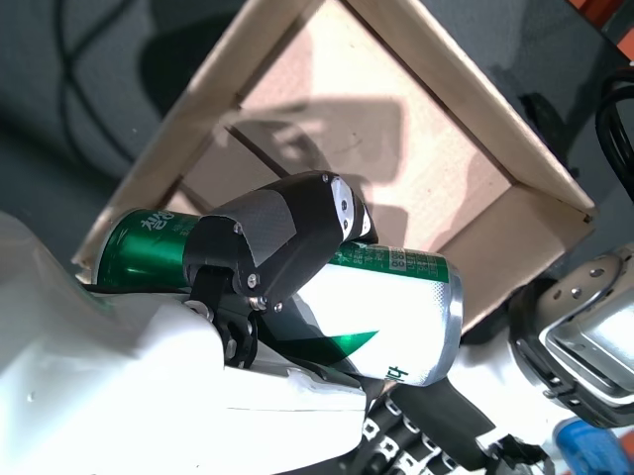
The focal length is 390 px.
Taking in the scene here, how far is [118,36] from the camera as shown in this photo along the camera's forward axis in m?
0.253

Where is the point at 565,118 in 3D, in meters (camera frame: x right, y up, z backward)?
(0.170, 0.085, -0.268)

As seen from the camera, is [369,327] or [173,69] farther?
[173,69]

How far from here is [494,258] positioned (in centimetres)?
25.2

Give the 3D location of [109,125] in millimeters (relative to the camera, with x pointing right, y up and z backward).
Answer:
(-152, 82, -278)

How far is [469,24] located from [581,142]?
11.8cm

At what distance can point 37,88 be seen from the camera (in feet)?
0.880

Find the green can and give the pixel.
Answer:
[396, 307]

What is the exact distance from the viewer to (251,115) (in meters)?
0.274

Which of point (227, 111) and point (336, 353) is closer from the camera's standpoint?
point (336, 353)

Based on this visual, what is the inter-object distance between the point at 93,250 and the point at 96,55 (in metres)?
0.140

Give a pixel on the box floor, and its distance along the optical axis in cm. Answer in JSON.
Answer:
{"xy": [396, 148], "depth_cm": 28.0}

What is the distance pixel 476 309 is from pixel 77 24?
1.021ft

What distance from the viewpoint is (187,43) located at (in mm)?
254

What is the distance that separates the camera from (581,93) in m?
0.261

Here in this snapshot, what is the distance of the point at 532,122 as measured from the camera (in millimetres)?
270

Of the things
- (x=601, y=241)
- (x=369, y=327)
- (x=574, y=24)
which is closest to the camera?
(x=369, y=327)

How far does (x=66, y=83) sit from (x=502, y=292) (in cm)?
31.7

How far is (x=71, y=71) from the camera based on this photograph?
26.3cm
